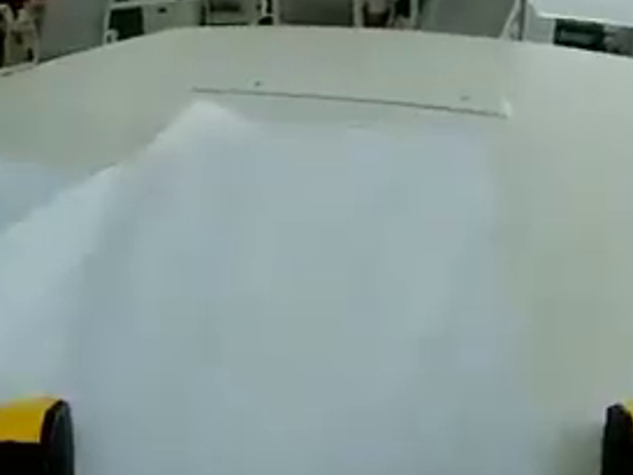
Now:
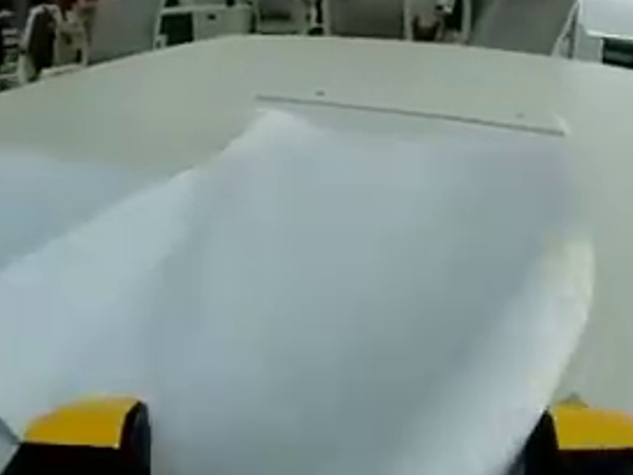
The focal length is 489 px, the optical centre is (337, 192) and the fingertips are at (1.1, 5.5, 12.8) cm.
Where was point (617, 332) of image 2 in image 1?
[567, 314]
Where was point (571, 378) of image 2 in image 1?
[511, 361]
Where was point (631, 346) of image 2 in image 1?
[584, 326]
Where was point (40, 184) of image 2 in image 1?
out of view
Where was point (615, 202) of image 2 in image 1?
[563, 182]
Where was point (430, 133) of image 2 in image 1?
[370, 119]
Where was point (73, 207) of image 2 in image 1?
[13, 207]
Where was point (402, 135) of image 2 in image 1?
[340, 123]
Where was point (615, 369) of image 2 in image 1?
[566, 348]
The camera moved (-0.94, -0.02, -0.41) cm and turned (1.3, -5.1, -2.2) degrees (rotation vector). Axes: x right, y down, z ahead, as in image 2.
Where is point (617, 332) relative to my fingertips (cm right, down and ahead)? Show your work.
In image 1: (567, 314)
Lens distortion: too large to triangulate
Depth by eye ≈ 15.3 cm
Right of the camera ≈ 10.3 cm
Down from the camera ≈ 5.2 cm
Offset = (right, down, depth) - fingertips = (10.3, 5.2, 15.3) - (1.1, 5.5, 12.8) = (9.2, -0.3, 2.5) cm
If I closed now, would that point be between the fingertips? no
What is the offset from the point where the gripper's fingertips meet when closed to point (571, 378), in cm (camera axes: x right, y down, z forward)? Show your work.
In image 1: (511, 361)
Lens distortion: too large to triangulate
Depth by eye ≈ 13.5 cm
Right of the camera ≈ 7.5 cm
Down from the camera ≈ 6.0 cm
Offset = (right, down, depth) - fingertips = (7.5, 6.0, 13.5) - (1.1, 5.5, 12.8) = (6.4, 0.5, 0.7) cm
If I closed now, would that point be between the fingertips? no
